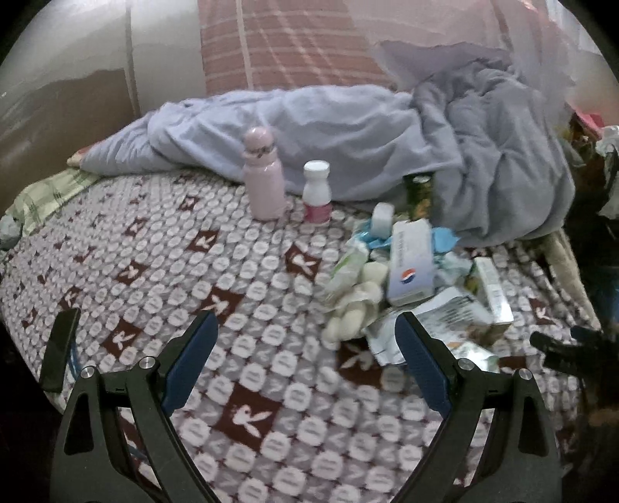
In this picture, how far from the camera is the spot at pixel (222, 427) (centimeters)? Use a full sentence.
The z-distance from the camera to the spot at pixel (222, 427) is 17.0 centimeters.
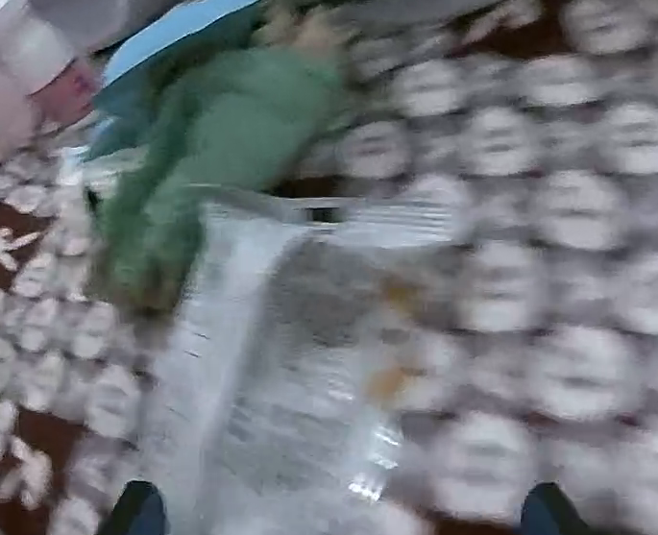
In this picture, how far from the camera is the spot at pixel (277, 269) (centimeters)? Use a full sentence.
The z-distance from the camera to the spot at pixel (277, 269) is 16.3 centimeters.
